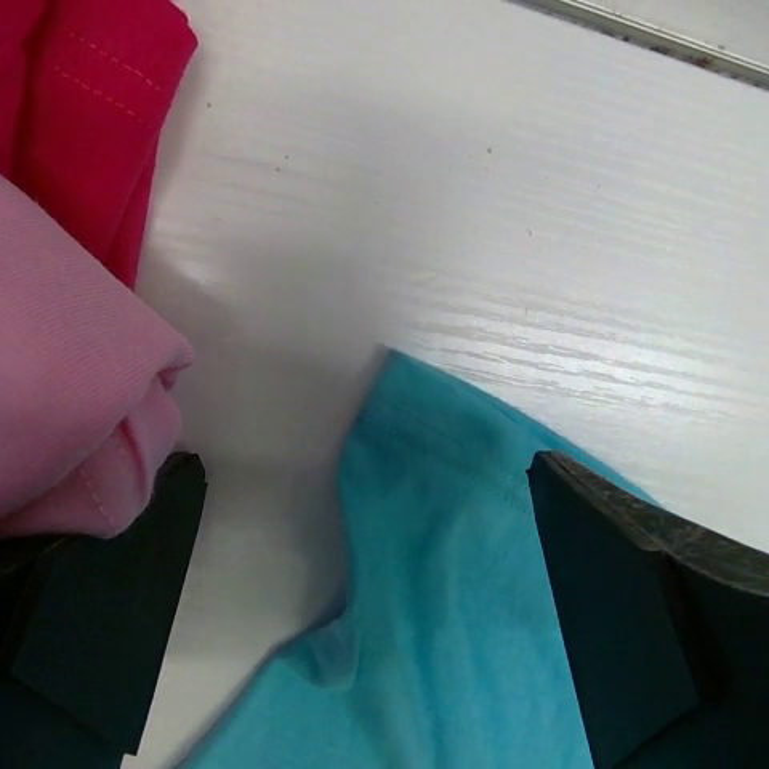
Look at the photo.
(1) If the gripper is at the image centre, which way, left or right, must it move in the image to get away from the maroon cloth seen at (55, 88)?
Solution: right
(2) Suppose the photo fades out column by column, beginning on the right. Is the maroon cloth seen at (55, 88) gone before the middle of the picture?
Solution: no
